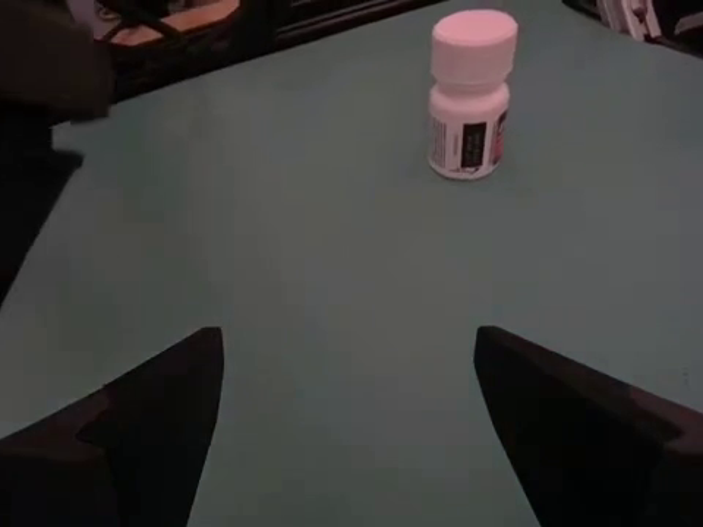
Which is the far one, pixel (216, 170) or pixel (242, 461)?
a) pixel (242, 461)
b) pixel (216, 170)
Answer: b
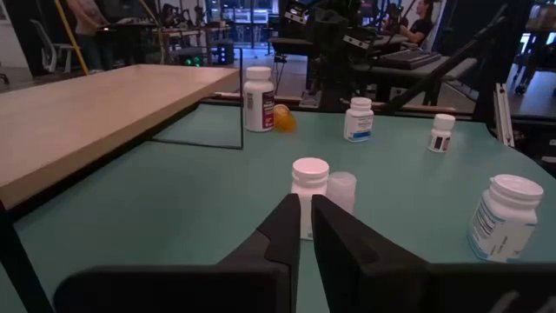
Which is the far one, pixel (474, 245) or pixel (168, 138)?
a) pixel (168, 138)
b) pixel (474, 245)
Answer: a
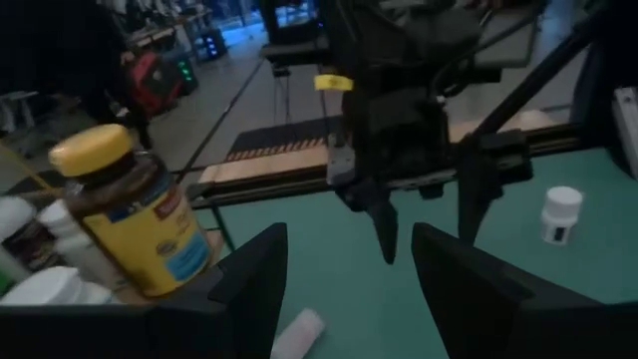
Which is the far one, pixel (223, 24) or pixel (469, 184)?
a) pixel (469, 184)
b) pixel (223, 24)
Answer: b
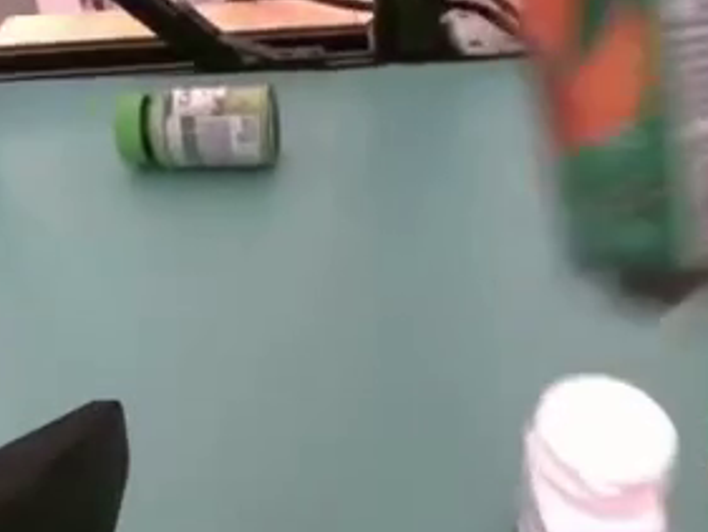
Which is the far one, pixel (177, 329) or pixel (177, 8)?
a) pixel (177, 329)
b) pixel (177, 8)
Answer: b
